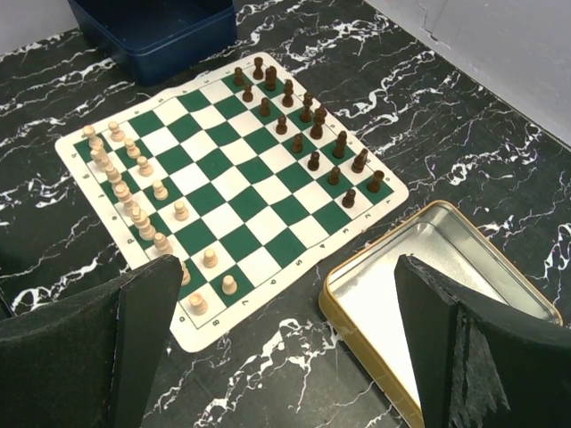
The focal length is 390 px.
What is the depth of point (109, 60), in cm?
57.2
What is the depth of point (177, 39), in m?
0.53
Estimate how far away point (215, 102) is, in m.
0.55
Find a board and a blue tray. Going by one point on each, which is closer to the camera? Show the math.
Board: pixel (272, 220), depth: about 46.8 cm
Blue tray: pixel (153, 46), depth: about 51.6 cm
Depths: 46.8 < 51.6
Closer: board
